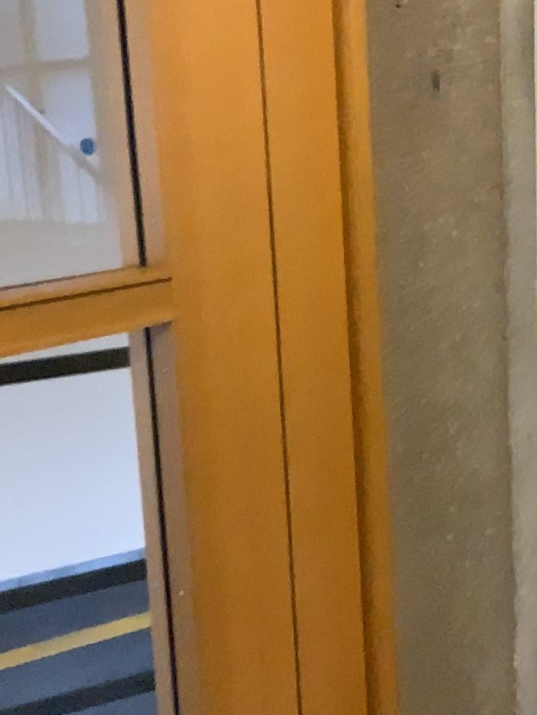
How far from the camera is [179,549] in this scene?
1262 mm

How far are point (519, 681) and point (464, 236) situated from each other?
55 centimetres

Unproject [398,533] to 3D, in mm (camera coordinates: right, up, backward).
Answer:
(162, -218, -1457)

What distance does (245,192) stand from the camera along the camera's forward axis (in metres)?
1.28

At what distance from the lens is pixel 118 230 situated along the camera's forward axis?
1187mm

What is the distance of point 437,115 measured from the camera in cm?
132

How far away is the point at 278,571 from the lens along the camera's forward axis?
4.52 feet

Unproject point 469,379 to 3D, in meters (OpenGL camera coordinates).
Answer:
(0.24, -0.03, -1.36)

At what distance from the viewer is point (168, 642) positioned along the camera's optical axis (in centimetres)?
129

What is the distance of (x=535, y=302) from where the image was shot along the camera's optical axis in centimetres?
136

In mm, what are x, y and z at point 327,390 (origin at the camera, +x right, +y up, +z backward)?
(71, -40, -1414)

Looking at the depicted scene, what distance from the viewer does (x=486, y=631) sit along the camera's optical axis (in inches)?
55.7

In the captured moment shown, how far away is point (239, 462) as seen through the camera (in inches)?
52.2
